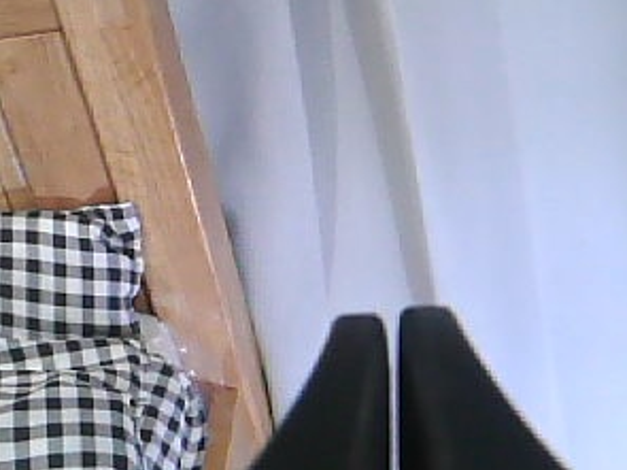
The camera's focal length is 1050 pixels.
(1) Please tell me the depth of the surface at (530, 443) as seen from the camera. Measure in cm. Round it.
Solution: Depth: 9 cm.
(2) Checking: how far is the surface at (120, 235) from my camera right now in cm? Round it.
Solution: I'd say 84 cm.
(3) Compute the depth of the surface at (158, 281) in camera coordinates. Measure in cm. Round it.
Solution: Depth: 87 cm.
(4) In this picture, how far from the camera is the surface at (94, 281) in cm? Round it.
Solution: About 83 cm from the camera.
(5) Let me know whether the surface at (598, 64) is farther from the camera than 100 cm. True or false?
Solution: False.
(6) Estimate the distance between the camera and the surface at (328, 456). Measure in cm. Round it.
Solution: Depth: 9 cm.
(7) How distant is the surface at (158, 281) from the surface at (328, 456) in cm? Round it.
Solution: About 79 cm.
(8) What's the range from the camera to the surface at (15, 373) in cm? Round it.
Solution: It's about 78 cm away.
